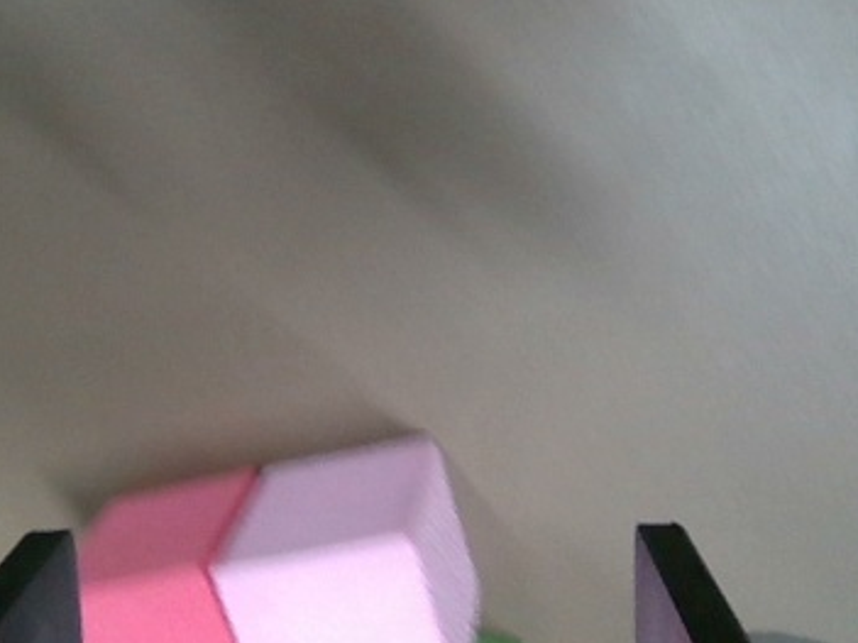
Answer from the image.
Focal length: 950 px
Input: Please tell me the depth of the pink block at x=343, y=573 as seen from the camera. Report lengths in millimeters. Leave out the unit.
Output: 271
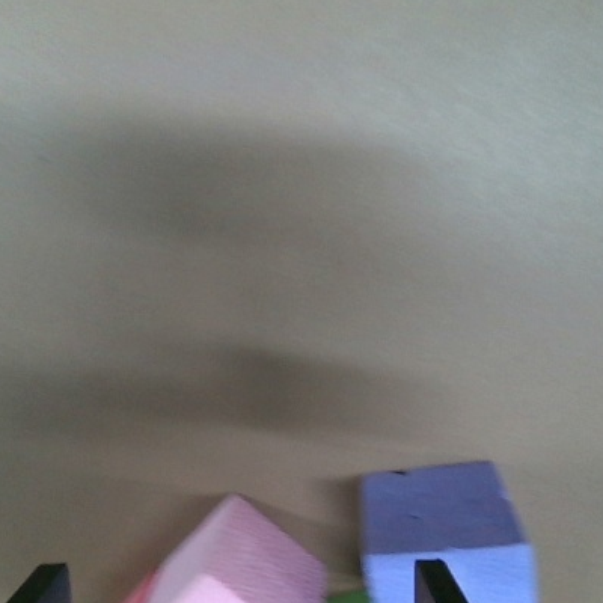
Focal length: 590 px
Input: Please tell me the depth of the purple block at x=451, y=514 as seen from the camera. Report lengths in millimeters. Leave out the unit.
Output: 233
